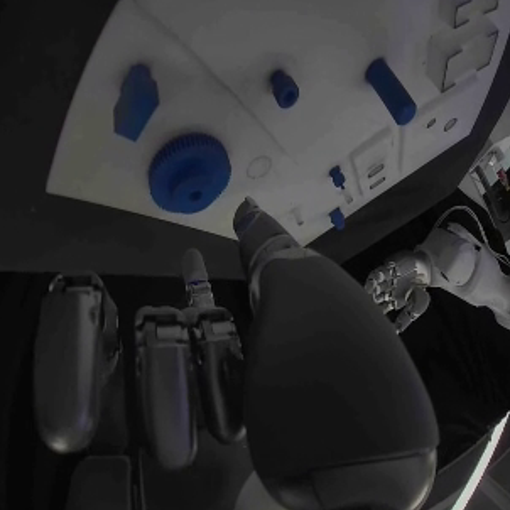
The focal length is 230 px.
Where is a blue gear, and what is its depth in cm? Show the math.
Position in the image: (191, 171)
Endpoints: (189, 134), (189, 213)
Span in pixels = 213 - 134 = 79 px
True span ~ 5.0 cm
Distance from the camera = focal length * true span / span in pixels = 230 * 5.0 / 79 = 14.6 cm
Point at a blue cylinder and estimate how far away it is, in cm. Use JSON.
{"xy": [379, 75], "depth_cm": 11.0}
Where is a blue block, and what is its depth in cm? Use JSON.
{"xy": [137, 100], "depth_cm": 7.8}
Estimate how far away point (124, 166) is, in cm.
13.2
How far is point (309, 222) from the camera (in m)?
0.336
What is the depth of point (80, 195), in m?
0.130
